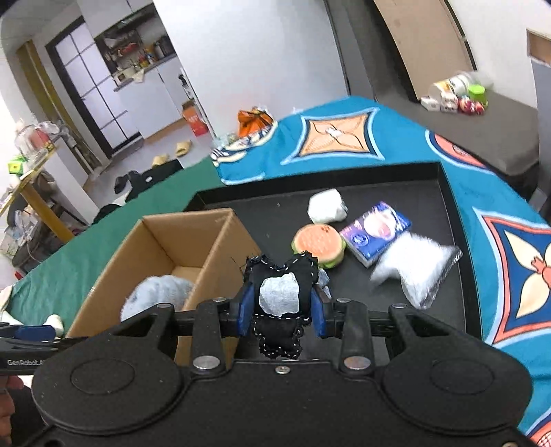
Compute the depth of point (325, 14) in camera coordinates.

~1.141 m

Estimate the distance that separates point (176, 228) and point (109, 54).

~3.124 m

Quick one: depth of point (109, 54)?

~1.903 m

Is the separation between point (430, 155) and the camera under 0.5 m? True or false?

True

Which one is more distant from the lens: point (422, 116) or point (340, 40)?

Point (340, 40)

